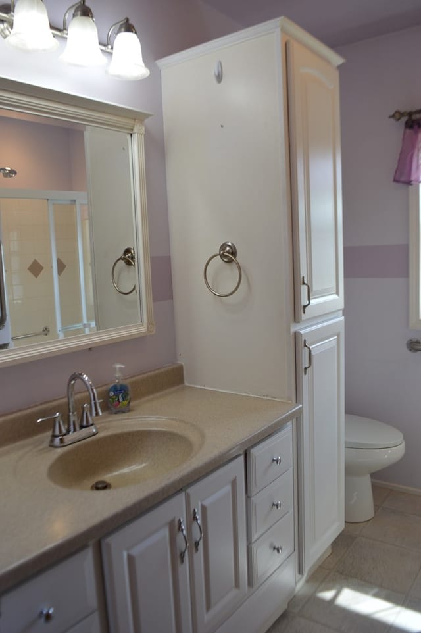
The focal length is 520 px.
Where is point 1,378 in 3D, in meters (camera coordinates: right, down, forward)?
(-0.59, 0.18, 1.47)

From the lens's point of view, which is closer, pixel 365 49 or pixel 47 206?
pixel 47 206

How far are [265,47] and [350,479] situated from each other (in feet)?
6.29

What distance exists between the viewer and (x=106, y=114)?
1698 mm

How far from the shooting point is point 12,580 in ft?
2.97

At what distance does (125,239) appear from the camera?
71.8 inches

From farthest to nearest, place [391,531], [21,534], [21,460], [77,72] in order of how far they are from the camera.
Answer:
[391,531]
[77,72]
[21,460]
[21,534]

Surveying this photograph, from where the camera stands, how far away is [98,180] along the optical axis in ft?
5.57

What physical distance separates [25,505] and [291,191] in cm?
123

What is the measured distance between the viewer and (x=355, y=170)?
9.08 feet

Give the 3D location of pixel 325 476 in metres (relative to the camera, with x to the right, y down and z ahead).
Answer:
(0.46, 0.64, 2.07)

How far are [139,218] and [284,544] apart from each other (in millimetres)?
1253

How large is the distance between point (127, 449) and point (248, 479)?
1.25 feet

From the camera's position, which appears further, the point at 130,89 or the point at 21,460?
the point at 130,89

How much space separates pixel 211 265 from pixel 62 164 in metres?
0.63

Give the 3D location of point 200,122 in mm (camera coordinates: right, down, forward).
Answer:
(-34, -696, 1854)

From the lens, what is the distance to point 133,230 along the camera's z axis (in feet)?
6.07

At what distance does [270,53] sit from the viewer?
1.66 m

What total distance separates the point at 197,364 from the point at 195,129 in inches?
34.3

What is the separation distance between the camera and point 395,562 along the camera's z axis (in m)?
2.17

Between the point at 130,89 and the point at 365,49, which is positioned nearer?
the point at 130,89

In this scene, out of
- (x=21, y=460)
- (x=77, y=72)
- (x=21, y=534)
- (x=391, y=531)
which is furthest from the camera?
(x=391, y=531)

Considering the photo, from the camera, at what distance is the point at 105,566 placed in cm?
111
